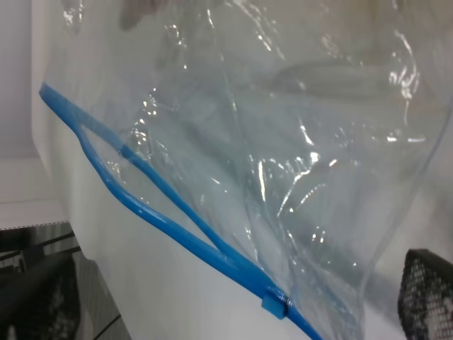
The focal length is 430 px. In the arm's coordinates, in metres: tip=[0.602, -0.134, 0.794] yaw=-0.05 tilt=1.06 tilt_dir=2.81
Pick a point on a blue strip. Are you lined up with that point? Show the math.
Blue strip: pixel (228, 261)
Spot straight below the gripper: (386, 241)
Offset right in the image ≈ -0.061 m
Offset up in the image ≈ -0.023 m
Image right, in the arm's axes = (cos(yaw), sin(yaw)) = (cos(-0.05), sin(-0.05)) = (0.999, -0.050)
Image up, in the arm's axes = (-sin(yaw), cos(yaw)) = (0.050, 0.999)
Move = offset right × image right + offset up × image up = -0.061 × (0.999, -0.050) + (-0.023) × (0.050, 0.999) = (-0.062, -0.020) m
Target = tip + move = (0.602, -0.134) + (-0.062, -0.020) = (0.540, -0.154) m
Distance to move = √((-0.062)² + (-0.020)²) = 0.065 m
Lined up (within 0.02 m)? 0.065 ≥ 0.02, so no
